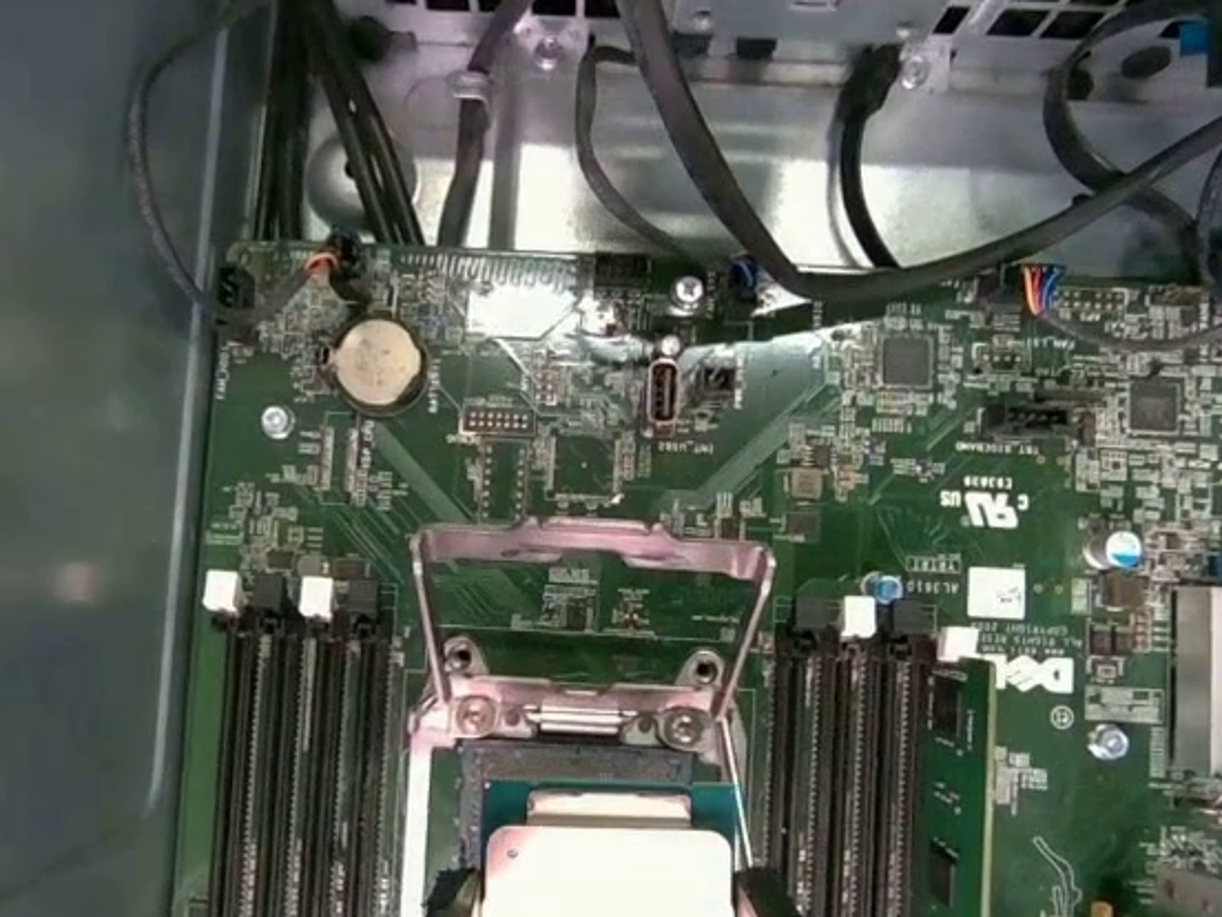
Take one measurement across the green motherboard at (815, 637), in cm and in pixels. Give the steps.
Actual span ≈ 22.1 cm
Edges: (200, 614), (1178, 651)
Apparent span = √((1178 − 200)² + (651 − 614)²) = 979 px
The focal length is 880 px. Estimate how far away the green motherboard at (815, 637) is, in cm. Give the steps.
Distance = focal length × actual span ÷ apparent span = 880 × 22.1 ÷ 979 = 19.9 cm
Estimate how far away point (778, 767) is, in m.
0.198
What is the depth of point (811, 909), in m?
0.195
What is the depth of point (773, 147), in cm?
22.3
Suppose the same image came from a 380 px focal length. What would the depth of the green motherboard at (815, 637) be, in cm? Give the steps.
Distance = focal length × actual span ÷ apparent span = 380 × 22.1 ÷ 979 = 8.6 cm
